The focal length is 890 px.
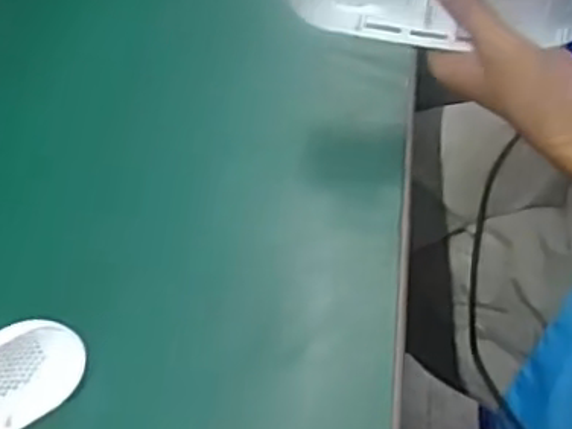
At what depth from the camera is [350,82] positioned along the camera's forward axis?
2.104 ft

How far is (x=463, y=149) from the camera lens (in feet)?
2.46

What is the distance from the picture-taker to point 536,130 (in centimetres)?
51.3

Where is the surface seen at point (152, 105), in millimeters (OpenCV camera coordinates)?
(-100, -82, 667)

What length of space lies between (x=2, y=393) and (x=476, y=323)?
0.43 metres

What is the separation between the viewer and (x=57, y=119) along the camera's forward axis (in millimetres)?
652

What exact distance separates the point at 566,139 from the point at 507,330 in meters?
0.25

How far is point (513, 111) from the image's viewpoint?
51.2 centimetres

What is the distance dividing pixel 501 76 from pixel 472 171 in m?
0.23

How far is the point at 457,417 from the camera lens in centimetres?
124.5

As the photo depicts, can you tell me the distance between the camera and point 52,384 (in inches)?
17.36

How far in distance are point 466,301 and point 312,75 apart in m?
0.23

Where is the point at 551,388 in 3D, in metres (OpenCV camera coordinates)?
(0.202, 0.132, 0.679)

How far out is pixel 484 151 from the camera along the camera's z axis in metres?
0.74

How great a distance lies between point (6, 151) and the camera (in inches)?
24.81

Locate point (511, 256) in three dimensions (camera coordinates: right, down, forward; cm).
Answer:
(17.9, 3.2, 70.1)
